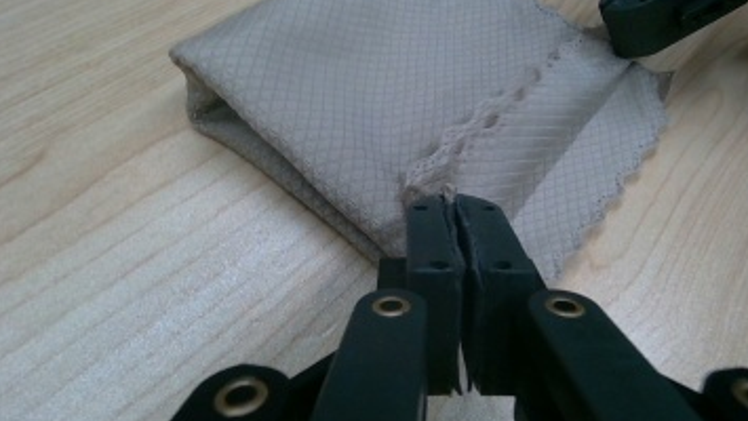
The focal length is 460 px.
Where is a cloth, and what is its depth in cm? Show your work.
Location: (397, 85)
Edge pixels: (265, 1), (595, 221)
Size in pixels = √((595 − 265)² + (221 − 1)²) = 397 px
Actual size ≈ 11.5 cm
Depth = focal length × actual size / size in pixels = 460 × 11.5 / 397 = 13.3 cm
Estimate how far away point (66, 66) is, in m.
0.134
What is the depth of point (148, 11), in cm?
15.0
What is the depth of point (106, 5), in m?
0.149
